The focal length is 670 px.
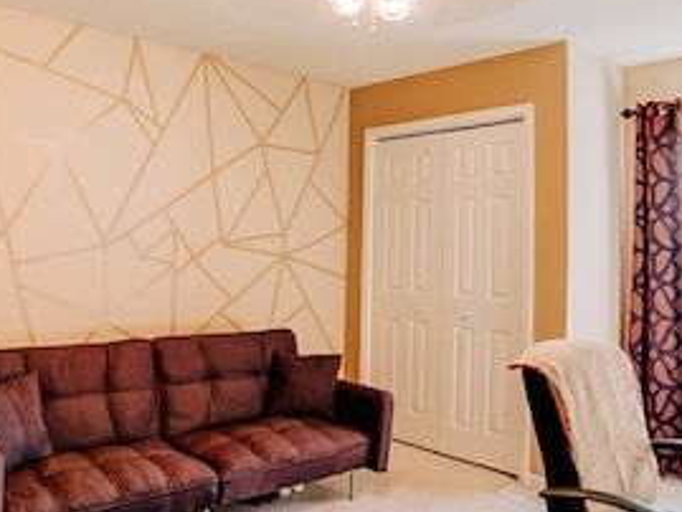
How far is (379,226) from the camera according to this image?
16.1ft

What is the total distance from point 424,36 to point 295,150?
140 centimetres

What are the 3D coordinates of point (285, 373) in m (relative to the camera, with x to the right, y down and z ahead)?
(-0.31, 0.66, 3.89)

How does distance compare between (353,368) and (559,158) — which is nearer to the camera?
(559,158)

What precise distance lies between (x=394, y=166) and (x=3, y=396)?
289cm

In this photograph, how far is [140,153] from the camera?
13.2 feet

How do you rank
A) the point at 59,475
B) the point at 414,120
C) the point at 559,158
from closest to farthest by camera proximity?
the point at 59,475, the point at 559,158, the point at 414,120

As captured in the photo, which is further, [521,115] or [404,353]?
[404,353]

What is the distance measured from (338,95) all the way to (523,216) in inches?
71.8

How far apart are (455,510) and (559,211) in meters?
1.71

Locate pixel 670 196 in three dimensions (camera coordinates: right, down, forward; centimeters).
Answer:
(195, -36, 388)

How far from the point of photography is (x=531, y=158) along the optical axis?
153 inches

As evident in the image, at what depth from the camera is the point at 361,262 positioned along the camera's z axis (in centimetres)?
499

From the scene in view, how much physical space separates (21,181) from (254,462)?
6.37 ft

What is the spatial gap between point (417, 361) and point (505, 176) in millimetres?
1435

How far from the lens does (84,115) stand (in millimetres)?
3784

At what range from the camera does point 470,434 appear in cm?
431

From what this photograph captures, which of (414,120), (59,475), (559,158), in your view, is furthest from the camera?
(414,120)

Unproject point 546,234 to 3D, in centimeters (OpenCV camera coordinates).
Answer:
(120, -14, 386)

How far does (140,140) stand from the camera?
4.00 meters

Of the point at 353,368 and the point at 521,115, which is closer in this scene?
the point at 521,115

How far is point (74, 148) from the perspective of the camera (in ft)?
12.4

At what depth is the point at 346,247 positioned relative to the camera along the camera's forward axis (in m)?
5.12
